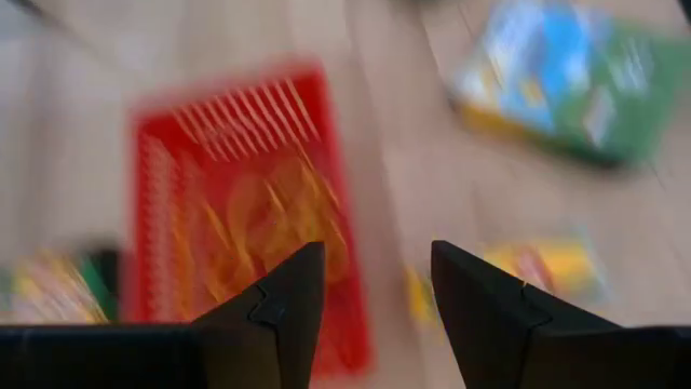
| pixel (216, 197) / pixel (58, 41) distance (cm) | 22.3 |
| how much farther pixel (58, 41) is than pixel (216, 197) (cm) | 6.8 |
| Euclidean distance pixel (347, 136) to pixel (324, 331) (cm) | 12.1 |
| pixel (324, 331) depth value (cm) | 19.5 |
